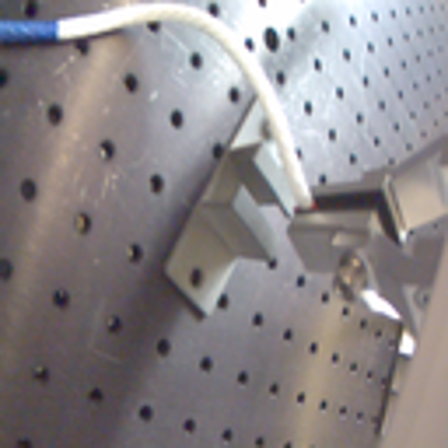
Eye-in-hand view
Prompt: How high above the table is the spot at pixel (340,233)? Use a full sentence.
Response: The spot at pixel (340,233) is 7.4 cm above the table.

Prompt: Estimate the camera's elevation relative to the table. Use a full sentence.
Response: The camera is 14.5 cm above the table.

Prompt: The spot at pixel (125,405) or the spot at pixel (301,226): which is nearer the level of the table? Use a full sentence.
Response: Of the spot at pixel (125,405) and the spot at pixel (301,226), the spot at pixel (125,405) is lower.

